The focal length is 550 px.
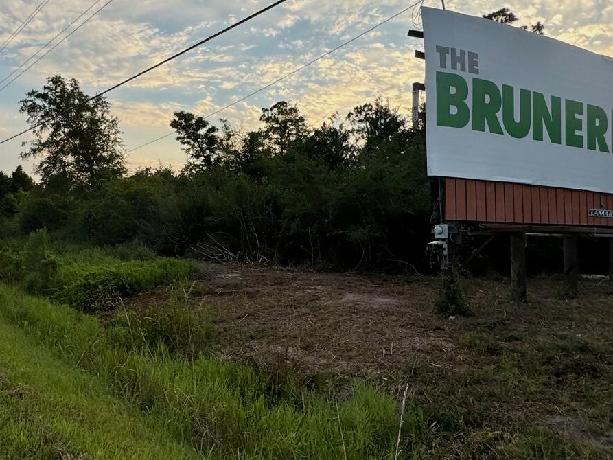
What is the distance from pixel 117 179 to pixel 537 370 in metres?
23.3

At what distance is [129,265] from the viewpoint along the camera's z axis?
11.8 meters

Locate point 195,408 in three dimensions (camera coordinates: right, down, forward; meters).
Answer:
(-1.03, 1.61, 4.80)

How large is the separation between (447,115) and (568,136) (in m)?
3.29

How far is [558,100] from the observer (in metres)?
10.4

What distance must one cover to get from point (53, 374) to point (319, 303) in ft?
15.2

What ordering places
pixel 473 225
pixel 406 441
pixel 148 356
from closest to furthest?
pixel 406 441, pixel 148 356, pixel 473 225

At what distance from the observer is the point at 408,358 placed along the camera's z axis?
5966 millimetres

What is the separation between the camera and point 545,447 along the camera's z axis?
13.4 feet

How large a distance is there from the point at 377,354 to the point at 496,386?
134 cm

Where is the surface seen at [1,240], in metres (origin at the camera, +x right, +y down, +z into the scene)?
(-13.38, 0.49, 21.61)

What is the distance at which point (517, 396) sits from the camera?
16.2 feet

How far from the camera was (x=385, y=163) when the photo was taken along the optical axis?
13169mm

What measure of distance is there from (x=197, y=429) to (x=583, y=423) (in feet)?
9.38

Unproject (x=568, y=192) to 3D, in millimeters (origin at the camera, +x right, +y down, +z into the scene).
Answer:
(4272, -615, 10812)

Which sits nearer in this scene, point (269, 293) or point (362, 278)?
point (269, 293)

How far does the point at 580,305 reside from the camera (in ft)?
29.0

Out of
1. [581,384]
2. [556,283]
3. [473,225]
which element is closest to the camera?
[581,384]

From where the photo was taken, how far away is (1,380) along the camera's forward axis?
4.40m

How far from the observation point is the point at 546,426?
4.40 metres

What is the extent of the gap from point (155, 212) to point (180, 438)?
14626 millimetres

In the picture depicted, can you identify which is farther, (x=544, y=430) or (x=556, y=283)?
(x=556, y=283)

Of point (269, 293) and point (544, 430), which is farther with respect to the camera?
point (269, 293)
